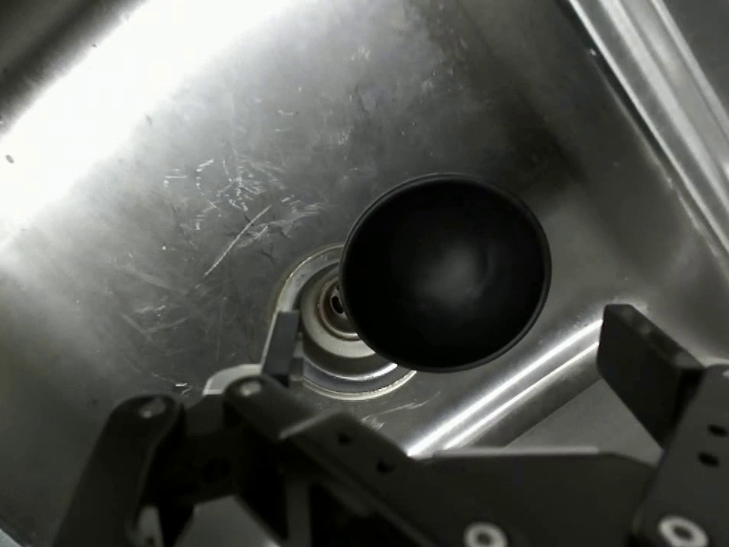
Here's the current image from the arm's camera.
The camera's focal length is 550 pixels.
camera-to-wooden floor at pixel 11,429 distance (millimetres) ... Not in the image.
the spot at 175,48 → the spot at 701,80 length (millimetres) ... 276
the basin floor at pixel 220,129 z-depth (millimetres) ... 345
